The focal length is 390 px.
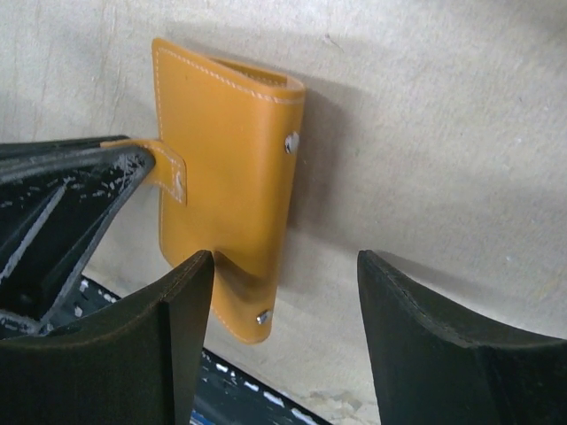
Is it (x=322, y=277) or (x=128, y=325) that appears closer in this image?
(x=128, y=325)

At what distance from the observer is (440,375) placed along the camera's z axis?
0.07 metres

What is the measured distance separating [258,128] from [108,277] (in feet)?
0.59

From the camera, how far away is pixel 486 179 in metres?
0.12

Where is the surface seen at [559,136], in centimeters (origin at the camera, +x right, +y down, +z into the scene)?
(8.1, -2.2, 11.1)

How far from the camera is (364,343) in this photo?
176 millimetres

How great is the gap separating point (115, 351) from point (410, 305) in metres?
0.06

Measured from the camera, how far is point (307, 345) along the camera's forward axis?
0.633 feet

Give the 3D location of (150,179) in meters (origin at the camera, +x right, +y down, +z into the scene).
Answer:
(-0.059, -0.015, 0.172)

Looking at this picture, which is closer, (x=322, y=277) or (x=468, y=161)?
(x=468, y=161)

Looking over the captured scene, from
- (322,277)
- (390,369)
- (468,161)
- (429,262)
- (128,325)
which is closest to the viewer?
(128,325)

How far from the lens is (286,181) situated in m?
0.13

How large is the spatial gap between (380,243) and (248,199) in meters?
0.06

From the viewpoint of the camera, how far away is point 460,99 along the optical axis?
0.12 m

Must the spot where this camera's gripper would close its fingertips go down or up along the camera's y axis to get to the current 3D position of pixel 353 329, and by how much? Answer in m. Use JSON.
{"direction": "down", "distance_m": 0.036}

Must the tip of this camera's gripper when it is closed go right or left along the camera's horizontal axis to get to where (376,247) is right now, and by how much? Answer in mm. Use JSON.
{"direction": "right", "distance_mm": 36}

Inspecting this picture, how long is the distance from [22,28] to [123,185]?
10.2cm

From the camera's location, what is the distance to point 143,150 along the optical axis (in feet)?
0.53

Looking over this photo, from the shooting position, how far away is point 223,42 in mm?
146

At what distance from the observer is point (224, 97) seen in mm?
123

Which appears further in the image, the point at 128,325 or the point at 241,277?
the point at 241,277

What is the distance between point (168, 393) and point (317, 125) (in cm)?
10.0

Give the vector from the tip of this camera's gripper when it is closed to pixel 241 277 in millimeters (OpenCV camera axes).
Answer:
(-17, 8, 0)

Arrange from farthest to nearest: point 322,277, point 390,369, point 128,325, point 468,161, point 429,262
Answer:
point 322,277 → point 429,262 → point 468,161 → point 390,369 → point 128,325

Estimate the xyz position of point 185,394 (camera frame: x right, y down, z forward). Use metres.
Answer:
(-0.028, 0.052, 0.108)

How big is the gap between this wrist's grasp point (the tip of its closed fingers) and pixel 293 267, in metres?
0.03
